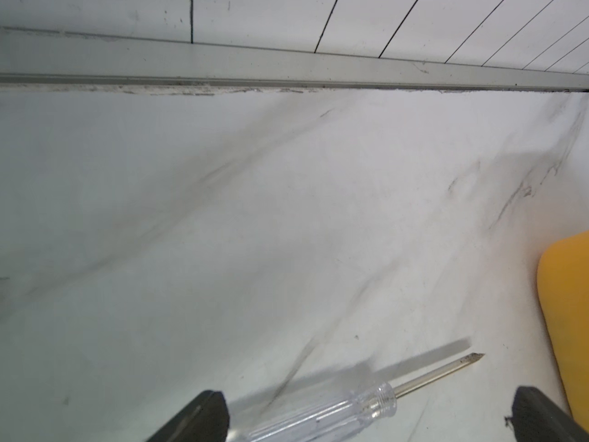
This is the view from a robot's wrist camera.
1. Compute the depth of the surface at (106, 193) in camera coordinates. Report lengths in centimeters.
Around 13.9 centimeters.
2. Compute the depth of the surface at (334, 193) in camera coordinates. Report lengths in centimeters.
Around 17.1 centimeters.
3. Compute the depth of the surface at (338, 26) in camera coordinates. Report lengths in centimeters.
Around 19.7 centimeters.
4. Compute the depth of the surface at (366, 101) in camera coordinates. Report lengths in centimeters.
Around 19.8 centimeters.
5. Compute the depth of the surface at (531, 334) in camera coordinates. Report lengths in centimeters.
Around 18.9 centimeters.
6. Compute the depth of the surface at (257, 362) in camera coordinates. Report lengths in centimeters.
Around 13.7 centimeters.
